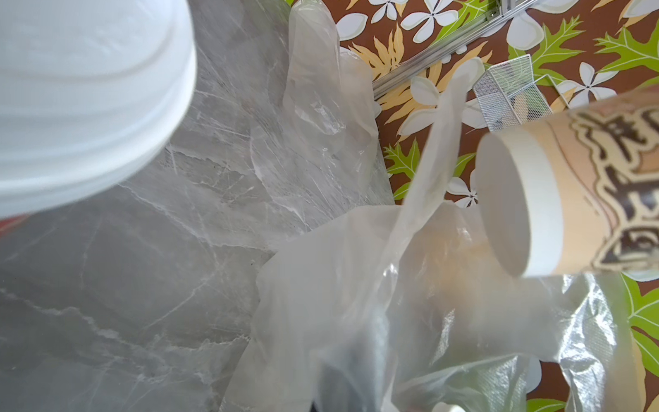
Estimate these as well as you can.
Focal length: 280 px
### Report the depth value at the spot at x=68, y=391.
Depth: 15.8 cm.

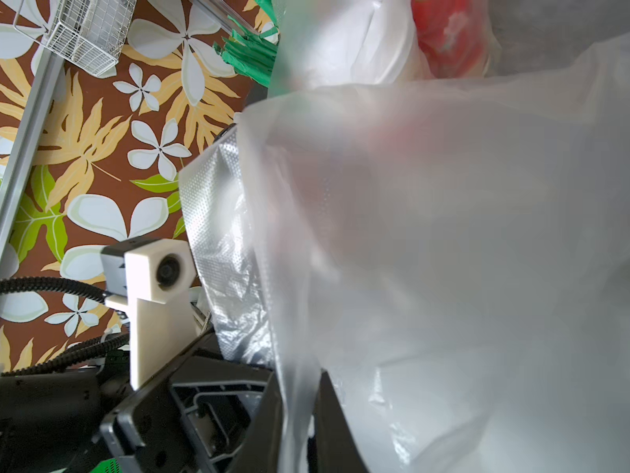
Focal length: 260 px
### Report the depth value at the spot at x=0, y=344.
Depth: 47.4 cm.

